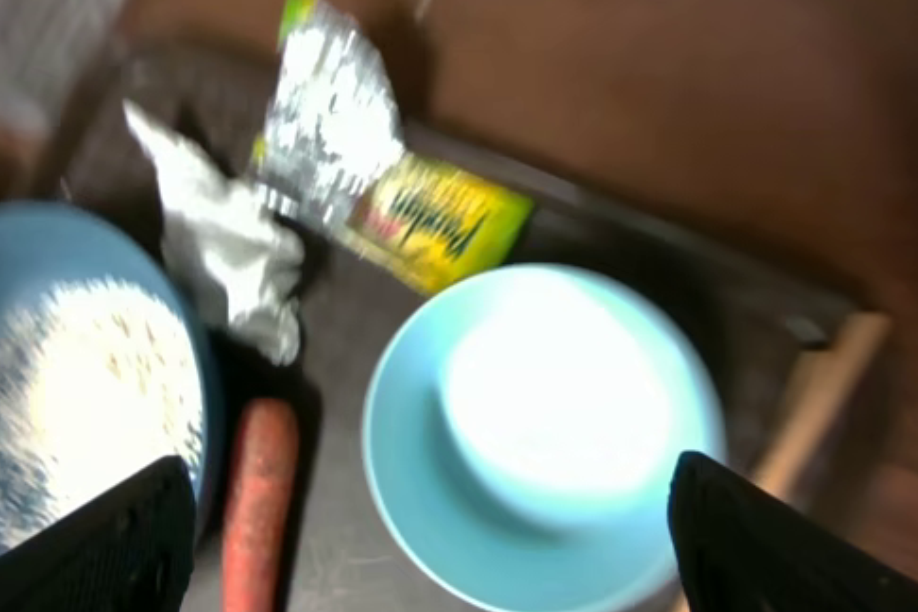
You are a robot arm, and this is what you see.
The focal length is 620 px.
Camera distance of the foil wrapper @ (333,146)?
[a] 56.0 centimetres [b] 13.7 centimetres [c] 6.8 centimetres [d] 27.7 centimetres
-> [d]
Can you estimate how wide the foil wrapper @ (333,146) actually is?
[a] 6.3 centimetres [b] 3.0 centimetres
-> [a]
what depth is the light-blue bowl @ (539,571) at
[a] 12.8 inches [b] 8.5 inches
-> [b]
